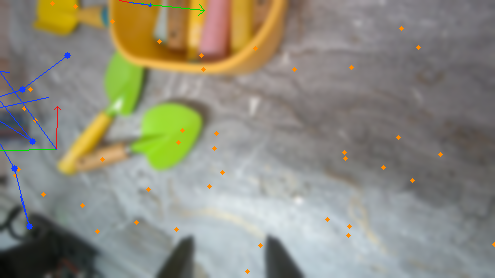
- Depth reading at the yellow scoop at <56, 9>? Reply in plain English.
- From the viewpoint of this photo, the yellow scoop at <56, 9> is 31.3cm away.
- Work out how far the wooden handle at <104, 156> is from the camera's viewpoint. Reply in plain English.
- The camera is separated from the wooden handle at <104, 156> by 25.6cm.
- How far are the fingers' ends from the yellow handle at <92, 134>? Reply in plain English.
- The yellow handle at <92, 134> sits 27.0cm from the gripper's fingertips.
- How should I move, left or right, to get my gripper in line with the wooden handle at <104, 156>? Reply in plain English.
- The wooden handle at <104, 156> is positioned to the gripper's left.
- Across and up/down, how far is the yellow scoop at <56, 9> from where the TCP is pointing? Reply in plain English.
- For the TCP to aim directly at the yellow scoop at <56, 9>, the required in-plane correction is 28.2cm to the left and 11.8cm up.
